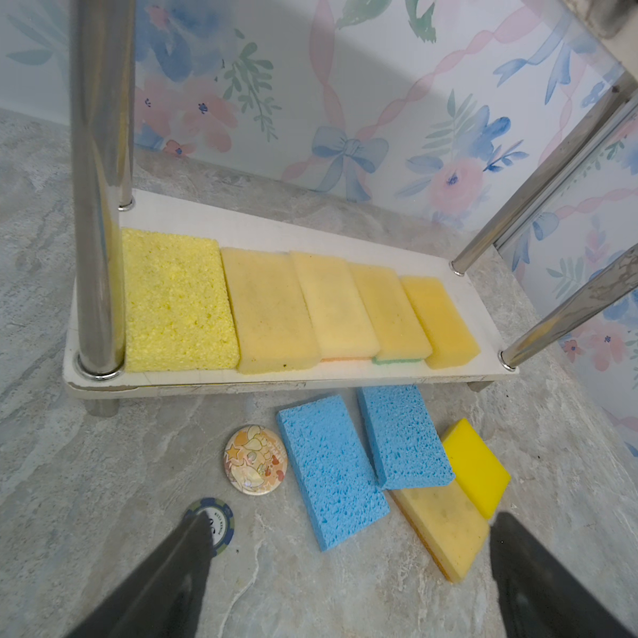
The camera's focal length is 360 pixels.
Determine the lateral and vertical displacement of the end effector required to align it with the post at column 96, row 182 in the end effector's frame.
left: 9.6 centimeters and up: 7.3 centimeters
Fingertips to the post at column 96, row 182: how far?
approx. 14.8 centimeters
